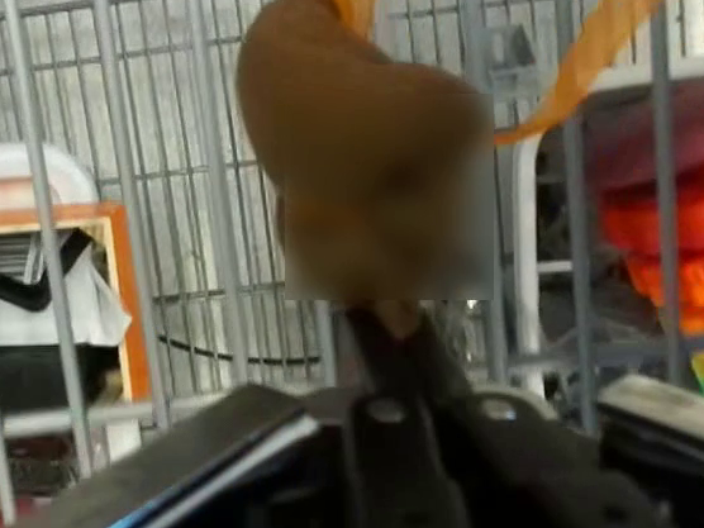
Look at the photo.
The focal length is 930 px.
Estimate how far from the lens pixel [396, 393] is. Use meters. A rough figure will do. About 0.14 m
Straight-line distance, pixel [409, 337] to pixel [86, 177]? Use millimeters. About 496 mm
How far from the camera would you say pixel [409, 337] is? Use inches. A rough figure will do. About 6 in
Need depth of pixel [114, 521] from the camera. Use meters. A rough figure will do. About 0.10 m
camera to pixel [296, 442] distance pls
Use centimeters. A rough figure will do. About 12 cm
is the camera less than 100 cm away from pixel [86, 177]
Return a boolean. True
